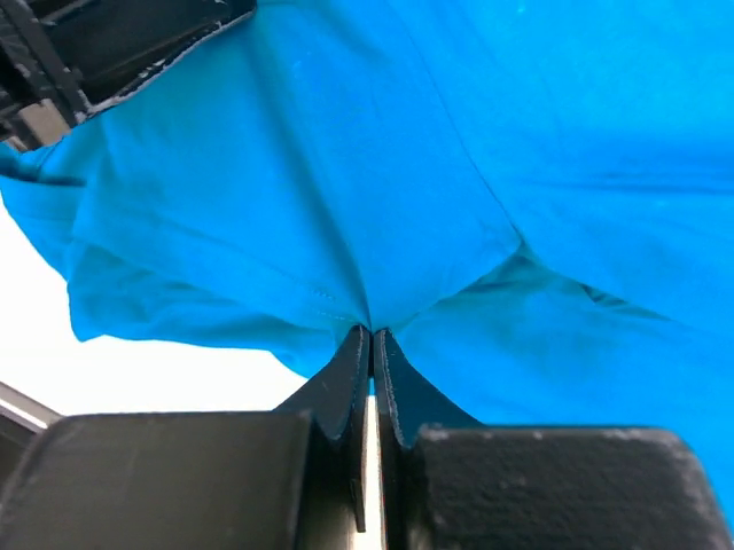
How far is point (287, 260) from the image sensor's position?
193mm

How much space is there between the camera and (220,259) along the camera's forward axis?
198mm

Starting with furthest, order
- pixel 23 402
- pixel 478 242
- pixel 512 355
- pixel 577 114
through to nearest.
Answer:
pixel 23 402 → pixel 512 355 → pixel 478 242 → pixel 577 114

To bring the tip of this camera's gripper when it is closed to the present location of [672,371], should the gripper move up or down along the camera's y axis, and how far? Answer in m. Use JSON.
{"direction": "down", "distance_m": 0.021}

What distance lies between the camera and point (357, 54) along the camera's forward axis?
0.532 feet

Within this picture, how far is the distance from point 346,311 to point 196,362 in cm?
10.3

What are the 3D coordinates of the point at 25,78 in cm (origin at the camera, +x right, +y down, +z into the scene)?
(-8.4, -4.9, 10.7)

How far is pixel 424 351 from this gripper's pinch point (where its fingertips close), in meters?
0.062

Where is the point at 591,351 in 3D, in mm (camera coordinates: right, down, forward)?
(92, 30, 193)

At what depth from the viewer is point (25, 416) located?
11.24 inches

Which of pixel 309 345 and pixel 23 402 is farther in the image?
pixel 23 402

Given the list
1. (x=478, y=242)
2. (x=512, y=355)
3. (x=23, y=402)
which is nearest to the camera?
(x=478, y=242)

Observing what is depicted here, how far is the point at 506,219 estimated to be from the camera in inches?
6.77

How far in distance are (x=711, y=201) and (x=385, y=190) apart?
116 millimetres

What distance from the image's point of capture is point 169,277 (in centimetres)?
20.4

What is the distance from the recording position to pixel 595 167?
16.1 cm

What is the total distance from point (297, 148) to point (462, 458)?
164 millimetres

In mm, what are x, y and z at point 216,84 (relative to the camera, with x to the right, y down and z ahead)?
(-62, -77, 175)

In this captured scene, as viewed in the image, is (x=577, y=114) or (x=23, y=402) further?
(x=23, y=402)

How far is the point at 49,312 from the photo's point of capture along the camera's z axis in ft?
0.818

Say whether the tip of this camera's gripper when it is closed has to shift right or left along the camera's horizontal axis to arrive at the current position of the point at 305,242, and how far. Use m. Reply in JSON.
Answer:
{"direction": "left", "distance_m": 0.028}

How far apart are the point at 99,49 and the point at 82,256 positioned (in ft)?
0.354

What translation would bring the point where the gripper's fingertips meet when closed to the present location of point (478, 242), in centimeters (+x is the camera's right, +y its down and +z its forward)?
(4.1, -3.3, 2.7)

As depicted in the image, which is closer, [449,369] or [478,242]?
[478,242]

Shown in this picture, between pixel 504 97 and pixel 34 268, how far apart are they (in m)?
0.248

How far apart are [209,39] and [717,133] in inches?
7.25

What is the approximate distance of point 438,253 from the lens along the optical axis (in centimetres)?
18.1
